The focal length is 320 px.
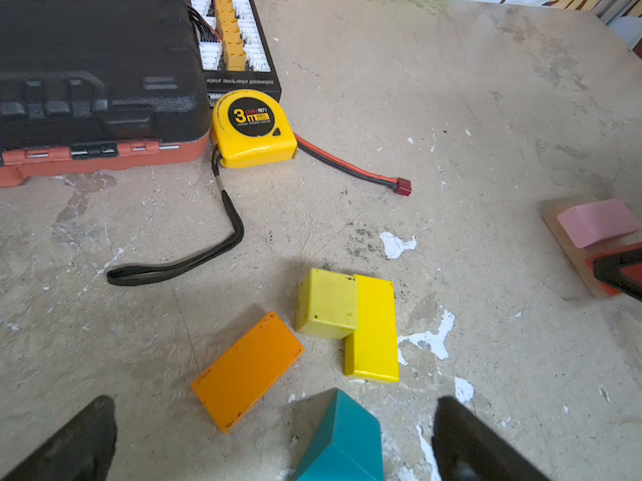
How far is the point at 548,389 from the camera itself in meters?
0.244

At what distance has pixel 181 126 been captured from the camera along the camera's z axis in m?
0.188

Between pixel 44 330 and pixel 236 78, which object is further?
pixel 236 78

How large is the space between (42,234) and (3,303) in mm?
41

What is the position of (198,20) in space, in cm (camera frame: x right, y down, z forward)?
(-10.7, -17.9, 26.4)

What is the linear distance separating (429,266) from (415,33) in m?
0.296

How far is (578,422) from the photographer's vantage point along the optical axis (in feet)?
0.791

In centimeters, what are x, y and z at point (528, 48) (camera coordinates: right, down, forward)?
(27.1, -24.2, 47.3)

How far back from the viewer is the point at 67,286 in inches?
6.55

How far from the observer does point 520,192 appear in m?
0.330

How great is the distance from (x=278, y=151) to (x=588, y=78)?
0.473m

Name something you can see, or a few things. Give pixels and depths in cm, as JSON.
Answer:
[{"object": "orange brick", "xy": [246, 370], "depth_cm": 16.9}, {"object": "tape measure", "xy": [253, 130], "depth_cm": 22.7}, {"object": "yellow brick", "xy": [372, 328], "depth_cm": 20.3}, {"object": "teal wedge", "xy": [336, 453], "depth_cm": 15.6}]

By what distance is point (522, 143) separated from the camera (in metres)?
0.367

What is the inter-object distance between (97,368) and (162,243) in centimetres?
7.5

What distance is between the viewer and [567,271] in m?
0.301

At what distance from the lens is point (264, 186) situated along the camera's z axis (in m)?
0.240

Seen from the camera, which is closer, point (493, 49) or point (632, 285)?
point (632, 285)

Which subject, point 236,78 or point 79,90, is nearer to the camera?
point 79,90
